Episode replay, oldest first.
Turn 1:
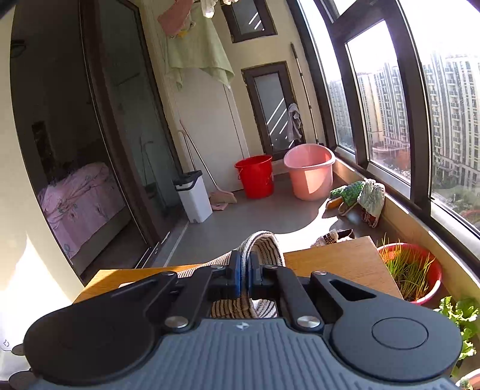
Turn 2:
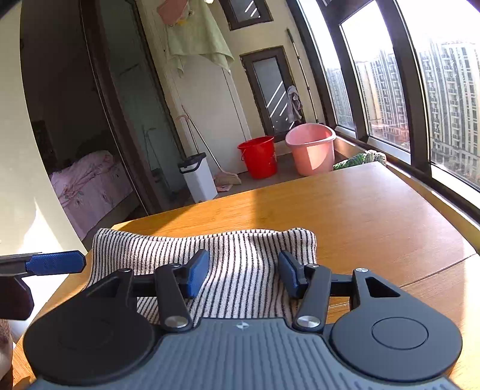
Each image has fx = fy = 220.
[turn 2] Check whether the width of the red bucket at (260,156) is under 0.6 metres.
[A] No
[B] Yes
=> B
